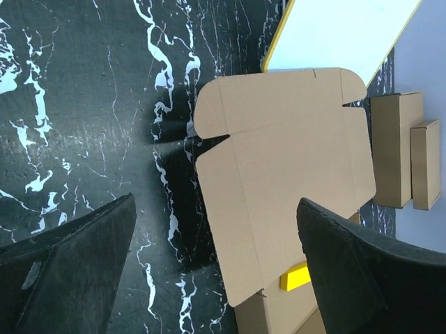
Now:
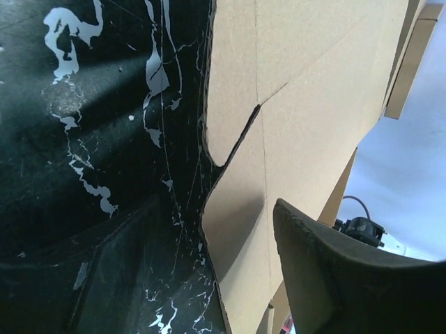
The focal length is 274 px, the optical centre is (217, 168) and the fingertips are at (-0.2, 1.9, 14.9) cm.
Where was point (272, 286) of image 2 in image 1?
[262, 278]
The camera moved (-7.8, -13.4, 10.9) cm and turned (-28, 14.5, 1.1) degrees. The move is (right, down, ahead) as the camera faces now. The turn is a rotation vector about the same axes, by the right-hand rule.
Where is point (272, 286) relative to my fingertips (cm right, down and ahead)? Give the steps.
Match in image 1: (262, 278)
Lens distortion: small
Without the rotation = (262, 278) rotated by (28, -14.5, -1.1) degrees = (191, 137)
Shift in y = 137 − 286 = -149 px
Pixels from centre = 137 − 168 = -31 px
Depth = (focal length × move down − pixels from centre × move ahead) ÷ shift = (274 × (-13.4) − (-31) × 10.9) ÷ (-149) = (-3671.6 − (-337.9)) ÷ (-149) = -3333.7 ÷ (-149) = 22.4 cm
Right of the camera = (x − centre x) × depth ÷ focal length = (272 − 217) × 22.4 ÷ 274 = 4.5 cm
Down from the camera = (y − centre y) × depth ÷ focal length = (286 − 168) × 22.4 ÷ 274 = 9.6 cm
Offset = (right, down, depth) − fingertips = (4.5, 9.6, 22.4) − (-0.2, 1.9, 14.9) = (4.7, 7.7, 7.5) cm
Is that point where the fingertips would close? no
